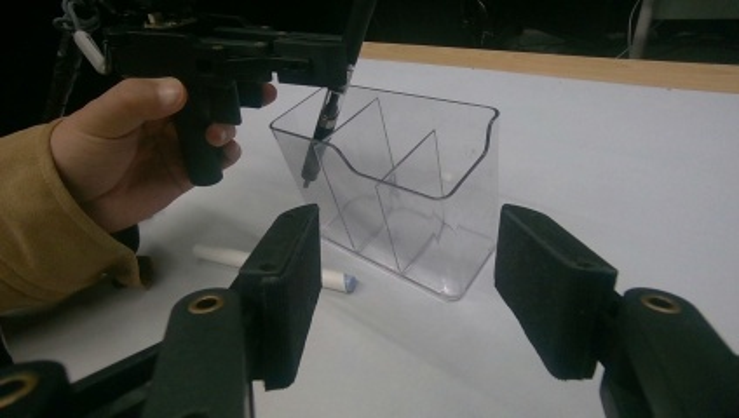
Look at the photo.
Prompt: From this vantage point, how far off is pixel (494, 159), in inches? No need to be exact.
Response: around 8 inches

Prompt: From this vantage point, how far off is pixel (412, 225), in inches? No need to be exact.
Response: around 8 inches

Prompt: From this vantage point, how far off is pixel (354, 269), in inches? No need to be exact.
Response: around 11 inches

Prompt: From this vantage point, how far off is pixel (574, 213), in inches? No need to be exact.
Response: around 10 inches

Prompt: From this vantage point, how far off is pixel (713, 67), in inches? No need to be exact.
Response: around 15 inches

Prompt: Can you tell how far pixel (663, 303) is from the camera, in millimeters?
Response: around 61 millimeters

